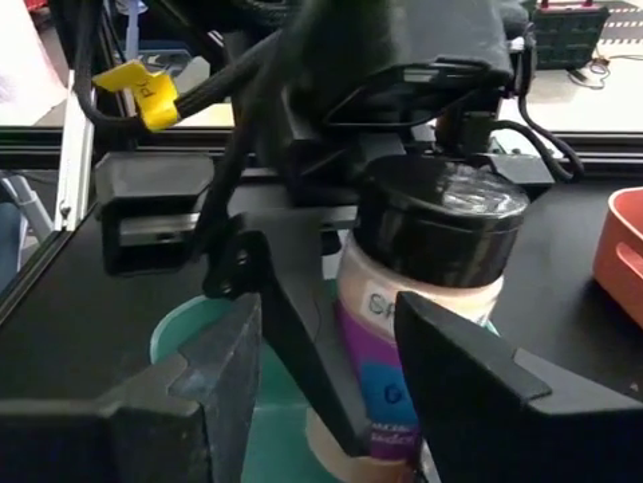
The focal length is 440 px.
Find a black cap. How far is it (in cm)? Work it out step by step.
Position in the image: (440, 208)
Edges: (360, 199), (513, 243)
Size in pixels = √((513 − 360)² + (243 − 199)²) = 159 px
True size ≈ 4.1 cm
Distance from the camera = focal length × true size / size in pixels = 440 × 4.1 / 159 = 11.3 cm
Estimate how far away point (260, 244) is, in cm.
13.5
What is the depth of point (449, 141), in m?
0.427
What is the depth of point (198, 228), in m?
0.145
